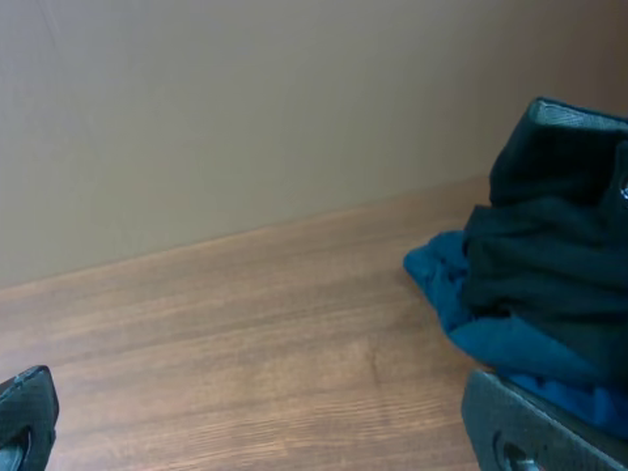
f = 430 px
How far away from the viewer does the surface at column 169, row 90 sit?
516 mm

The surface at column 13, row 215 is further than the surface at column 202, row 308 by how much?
94 mm

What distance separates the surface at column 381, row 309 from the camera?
413 mm

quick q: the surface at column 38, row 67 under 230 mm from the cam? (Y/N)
N

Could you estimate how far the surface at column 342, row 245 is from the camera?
537 mm

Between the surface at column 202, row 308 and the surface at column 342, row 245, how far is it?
188 mm

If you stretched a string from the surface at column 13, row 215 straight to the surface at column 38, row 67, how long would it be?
216 mm

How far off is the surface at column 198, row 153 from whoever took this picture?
560 mm

